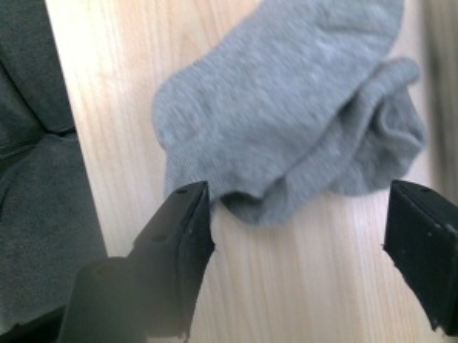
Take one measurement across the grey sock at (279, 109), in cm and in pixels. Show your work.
Physical size ≈ 12.7 cm
Opposite edges: (155, 132), (404, 88)
Size in the image = √((404 - 155)² + (132 - 88)²) = 253 px
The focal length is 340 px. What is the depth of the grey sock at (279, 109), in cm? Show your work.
Depth = focal length × physical size / size in the image = 340 × 12.7 / 253 = 17.1 cm
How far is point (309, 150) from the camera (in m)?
0.162
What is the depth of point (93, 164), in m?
0.186
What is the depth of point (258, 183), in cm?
16.3
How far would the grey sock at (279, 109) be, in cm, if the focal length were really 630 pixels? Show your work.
Depth = focal length × physical size / size in the image = 630 × 12.7 / 253 = 31.6 cm
